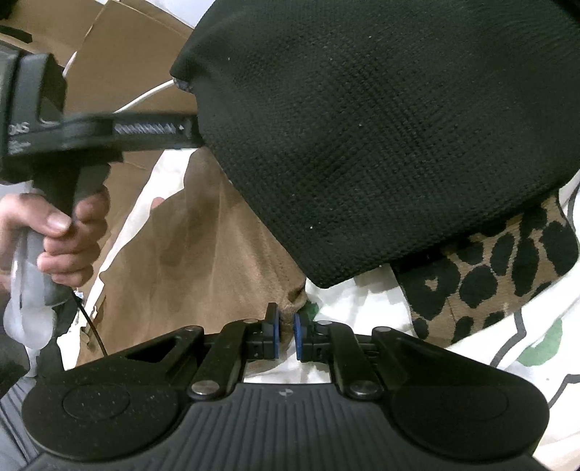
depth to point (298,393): 5.6 centimetres.
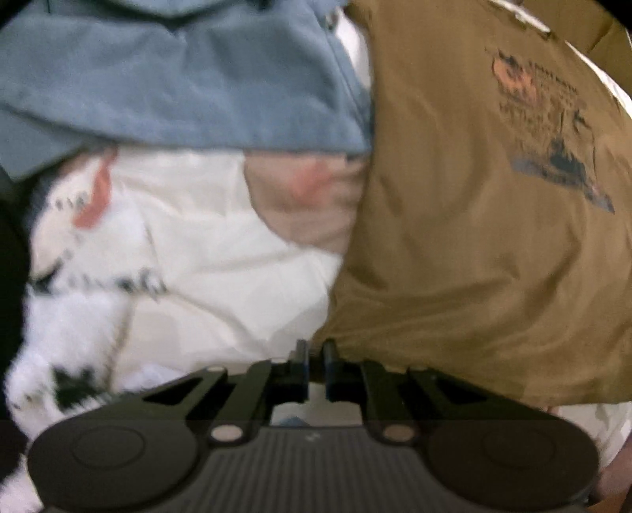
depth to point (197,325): 21.8 centimetres.
